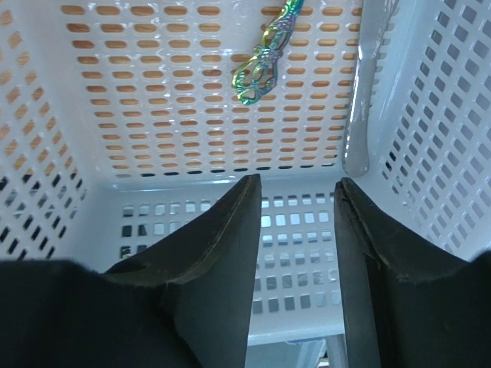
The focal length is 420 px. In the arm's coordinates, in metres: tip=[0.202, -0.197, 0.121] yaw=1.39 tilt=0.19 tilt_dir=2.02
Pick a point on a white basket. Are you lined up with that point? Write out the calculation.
White basket: pixel (77, 8)
Going straight down, the gripper lands at: (266, 35)
Gap right in the picture ≈ -0.089 m
Gap up in the picture ≈ 0.021 m
Picture right, in the arm's axes = (cos(yaw), sin(yaw)) = (cos(1.39), sin(1.39)) = (0.180, 0.984)
Picture up, in the arm's axes = (-sin(yaw), cos(yaw)) = (-0.984, 0.180)
Move = gap right · picture right + gap up · picture up = -0.089 · (0.180, 0.984) + 0.021 · (-0.984, 0.180) = (-0.037, -0.084) m
Goal = tip + move = (0.202, -0.197) + (-0.037, -0.084) = (0.165, -0.281) m
Distance to move = √((-0.037)² + (-0.084)²) = 0.092 m
Lined up (within 0.02 m)? 0.092 ≥ 0.02, so no
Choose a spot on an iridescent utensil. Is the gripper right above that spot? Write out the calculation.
Iridescent utensil: pixel (254, 77)
Going straight down, the gripper lands at: (266, 35)
Gap right in the picture ≈ -0.008 m
Gap up in the picture ≈ -0.027 m
Picture right, in the arm's axes = (cos(yaw), sin(yaw)) = (cos(1.39), sin(1.39)) = (0.180, 0.984)
Picture up, in the arm's axes = (-sin(yaw), cos(yaw)) = (-0.984, 0.180)
Move = gap right · picture right + gap up · picture up = -0.008 · (0.180, 0.984) + (-0.027) · (-0.984, 0.180) = (0.025, -0.013) m
Goal = tip + move = (0.202, -0.197) + (0.025, -0.013) = (0.227, -0.210) m
Distance to move = √(0.025² + (-0.013)²) = 0.028 m
Lined up (within 0.02 m)? 0.028 ≥ 0.02, so no
